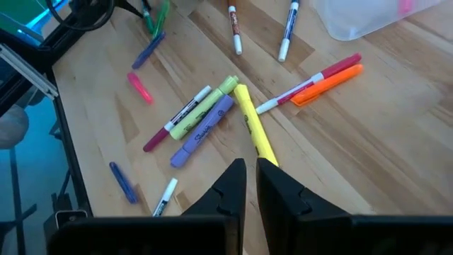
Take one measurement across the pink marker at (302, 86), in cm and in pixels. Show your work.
Actual size ≈ 13.6 cm
Edge pixels: (256, 111), (360, 55)
Size in the image = √((360 - 256)² + (111 - 55)²) = 118 px
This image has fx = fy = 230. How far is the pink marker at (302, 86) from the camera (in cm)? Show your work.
Distance from the camera = focal length × actual size / size in the image = 230 × 13.6 / 118 = 26.5 cm
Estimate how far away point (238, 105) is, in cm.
31.3
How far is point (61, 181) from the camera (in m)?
0.38
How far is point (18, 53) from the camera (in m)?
0.50
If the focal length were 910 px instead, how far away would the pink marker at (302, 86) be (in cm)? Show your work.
Distance from the camera = focal length × actual size / size in the image = 910 × 13.6 / 118 = 104.9 cm
